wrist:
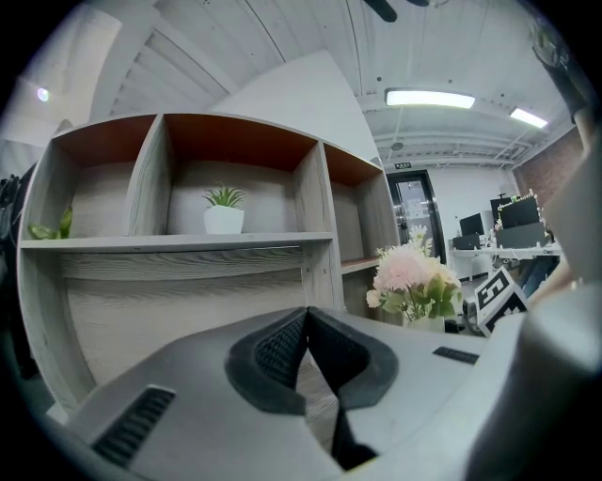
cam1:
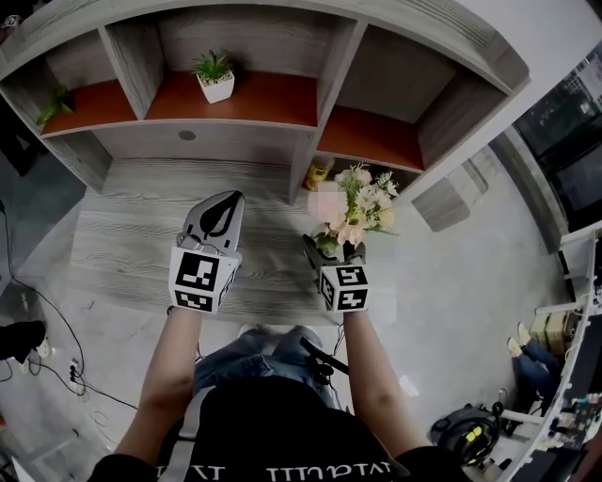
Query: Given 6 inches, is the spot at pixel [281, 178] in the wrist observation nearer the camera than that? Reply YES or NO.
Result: NO
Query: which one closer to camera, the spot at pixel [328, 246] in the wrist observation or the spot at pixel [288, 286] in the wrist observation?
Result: spot at pixel [328, 246] in the wrist observation
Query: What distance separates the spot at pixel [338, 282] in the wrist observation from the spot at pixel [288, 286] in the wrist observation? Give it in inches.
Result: 5.4
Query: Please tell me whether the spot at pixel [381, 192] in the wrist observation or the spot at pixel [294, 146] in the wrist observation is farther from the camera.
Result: spot at pixel [381, 192] in the wrist observation
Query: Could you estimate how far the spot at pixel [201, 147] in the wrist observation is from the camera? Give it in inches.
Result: 8.9
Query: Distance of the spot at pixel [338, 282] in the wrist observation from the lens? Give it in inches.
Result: 9.4
